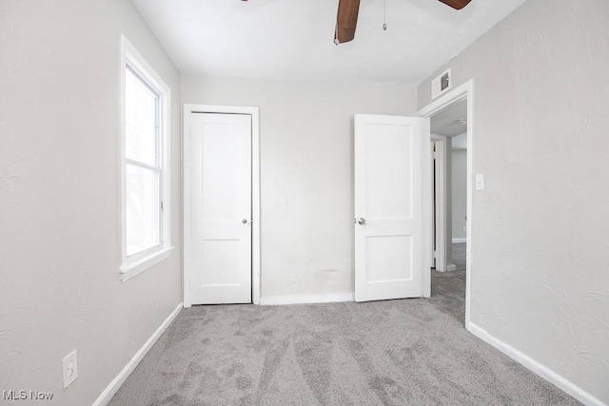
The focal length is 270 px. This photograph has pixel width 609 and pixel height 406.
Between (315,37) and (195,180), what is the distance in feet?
5.69

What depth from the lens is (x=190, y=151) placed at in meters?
2.73

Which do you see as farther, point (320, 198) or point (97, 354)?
point (320, 198)

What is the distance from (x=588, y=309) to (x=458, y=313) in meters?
1.25

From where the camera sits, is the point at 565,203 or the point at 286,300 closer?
the point at 565,203

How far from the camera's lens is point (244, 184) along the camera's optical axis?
9.20 ft

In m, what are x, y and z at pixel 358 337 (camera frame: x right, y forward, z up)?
(0.43, 2.13, -1.07)

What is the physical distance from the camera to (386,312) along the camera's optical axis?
102 inches

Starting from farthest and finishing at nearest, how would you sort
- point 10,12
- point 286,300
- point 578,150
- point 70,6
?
point 286,300, point 578,150, point 70,6, point 10,12

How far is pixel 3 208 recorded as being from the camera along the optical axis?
883 mm

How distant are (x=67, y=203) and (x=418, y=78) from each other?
3.12 metres

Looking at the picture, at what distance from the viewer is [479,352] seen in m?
1.91

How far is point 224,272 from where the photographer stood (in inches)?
110

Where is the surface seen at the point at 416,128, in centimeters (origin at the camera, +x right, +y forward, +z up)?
(122, 291, 81)

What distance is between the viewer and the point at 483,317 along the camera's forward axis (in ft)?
6.85

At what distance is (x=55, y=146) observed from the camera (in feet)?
3.63

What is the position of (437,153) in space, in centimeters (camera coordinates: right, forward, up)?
(214, 431, 80)

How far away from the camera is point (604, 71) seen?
1339mm

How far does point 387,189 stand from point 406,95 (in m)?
1.14

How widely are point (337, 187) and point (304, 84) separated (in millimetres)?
1174

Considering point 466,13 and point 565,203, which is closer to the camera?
point 565,203

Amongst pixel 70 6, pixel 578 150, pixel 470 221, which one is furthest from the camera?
pixel 470 221

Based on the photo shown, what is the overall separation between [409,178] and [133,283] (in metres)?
2.65
